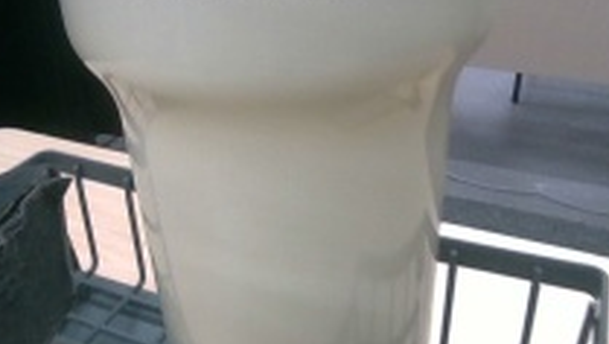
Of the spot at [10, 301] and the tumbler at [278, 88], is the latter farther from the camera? yes
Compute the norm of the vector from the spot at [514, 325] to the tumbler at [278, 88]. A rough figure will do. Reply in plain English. Approximately 0.26 meters.
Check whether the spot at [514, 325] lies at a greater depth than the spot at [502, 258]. yes
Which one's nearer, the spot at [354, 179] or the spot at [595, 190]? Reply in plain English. Going with the spot at [354, 179].
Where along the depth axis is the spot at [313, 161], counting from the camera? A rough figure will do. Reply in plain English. Somewhere near 0.13 meters.
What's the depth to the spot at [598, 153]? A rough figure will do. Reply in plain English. The depth is 1.77 meters.
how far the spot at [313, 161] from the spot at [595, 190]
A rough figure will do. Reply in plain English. ~1.65 meters
